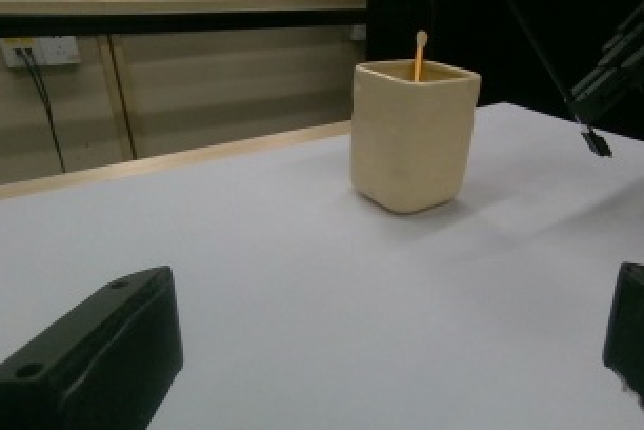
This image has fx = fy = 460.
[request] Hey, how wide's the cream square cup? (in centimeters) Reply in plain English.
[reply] To fit around the cream square cup, the fingers should spread 9.7 centimeters.
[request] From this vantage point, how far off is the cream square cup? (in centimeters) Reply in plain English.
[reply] The camera depth at the cream square cup is 33.6 centimeters.
